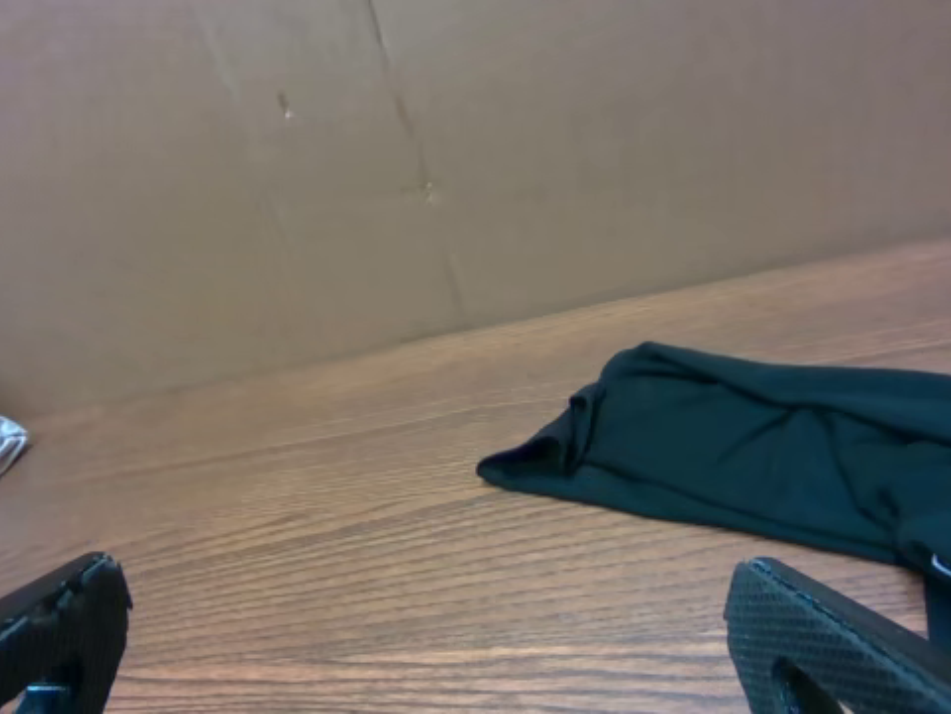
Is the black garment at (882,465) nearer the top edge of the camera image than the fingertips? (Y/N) Y
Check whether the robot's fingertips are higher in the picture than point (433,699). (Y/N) Y
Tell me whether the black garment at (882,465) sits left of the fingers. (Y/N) N
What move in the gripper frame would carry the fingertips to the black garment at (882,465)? right 8.7 in, down 4.2 in, forward 7.5 in
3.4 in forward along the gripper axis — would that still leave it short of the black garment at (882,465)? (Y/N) Y
